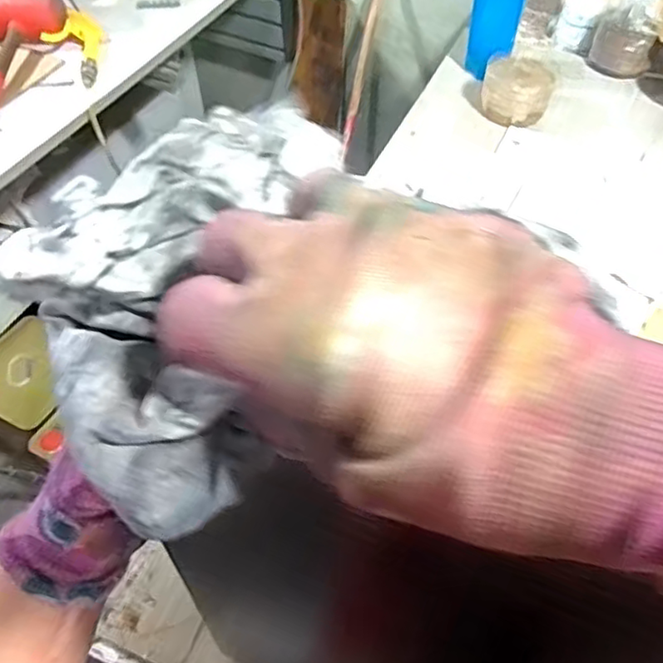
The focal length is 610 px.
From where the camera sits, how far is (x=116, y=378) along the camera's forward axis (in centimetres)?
16.9

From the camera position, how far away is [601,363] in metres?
0.13

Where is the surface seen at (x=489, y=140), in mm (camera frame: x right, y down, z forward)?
(245, -293, 934)

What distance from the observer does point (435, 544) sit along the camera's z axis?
494mm

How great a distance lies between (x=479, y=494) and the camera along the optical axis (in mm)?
124

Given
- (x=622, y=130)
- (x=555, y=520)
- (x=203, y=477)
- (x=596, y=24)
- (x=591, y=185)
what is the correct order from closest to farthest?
(x=555, y=520) < (x=203, y=477) < (x=591, y=185) < (x=622, y=130) < (x=596, y=24)

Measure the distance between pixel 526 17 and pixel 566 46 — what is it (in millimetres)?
88

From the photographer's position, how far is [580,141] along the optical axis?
92.2cm

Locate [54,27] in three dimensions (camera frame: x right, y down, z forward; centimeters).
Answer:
(-47.1, -51.7, 110.8)

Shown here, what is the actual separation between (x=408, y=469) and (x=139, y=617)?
47.6cm

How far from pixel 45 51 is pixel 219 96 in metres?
0.69

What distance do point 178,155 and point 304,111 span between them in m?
1.58

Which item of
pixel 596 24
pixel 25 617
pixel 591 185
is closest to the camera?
pixel 25 617

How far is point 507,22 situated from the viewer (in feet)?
3.15

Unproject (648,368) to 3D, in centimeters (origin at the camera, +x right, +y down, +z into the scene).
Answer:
(6.9, 0.8, 12.7)

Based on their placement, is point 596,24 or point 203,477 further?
point 596,24

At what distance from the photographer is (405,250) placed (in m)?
0.14

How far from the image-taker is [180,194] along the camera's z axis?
7.29 inches

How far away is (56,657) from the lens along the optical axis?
0.29 m

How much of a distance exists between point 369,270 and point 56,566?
8.44 inches

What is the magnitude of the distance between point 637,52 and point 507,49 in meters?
0.22

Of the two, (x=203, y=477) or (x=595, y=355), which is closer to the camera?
(x=595, y=355)

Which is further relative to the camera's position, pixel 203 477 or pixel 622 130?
pixel 622 130
